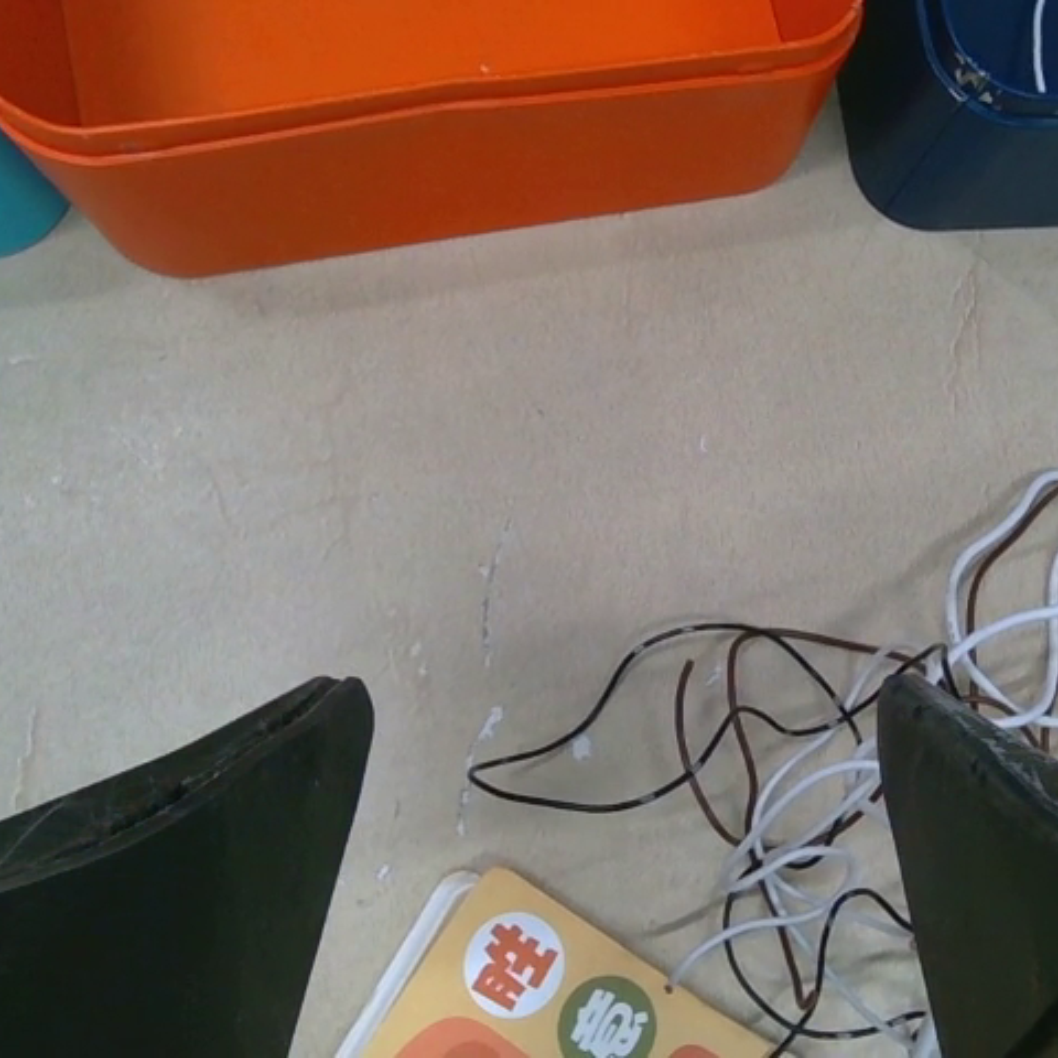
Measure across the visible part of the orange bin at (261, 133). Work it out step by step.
Real size ≈ 17.1 cm
Edges: (12, 137), (803, 137)
Size in the image = 803 - 12 = 791 px
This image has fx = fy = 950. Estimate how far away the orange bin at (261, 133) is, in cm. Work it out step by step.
Distance = focal length × real size / size in the image = 950 × 17.1 / 791 = 20.5 cm
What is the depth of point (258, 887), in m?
0.107
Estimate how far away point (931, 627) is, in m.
0.245
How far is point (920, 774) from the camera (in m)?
0.124
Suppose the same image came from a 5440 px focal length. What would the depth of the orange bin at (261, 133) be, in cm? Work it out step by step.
Distance = focal length × real size / size in the image = 5440 × 17.1 / 791 = 117.6 cm
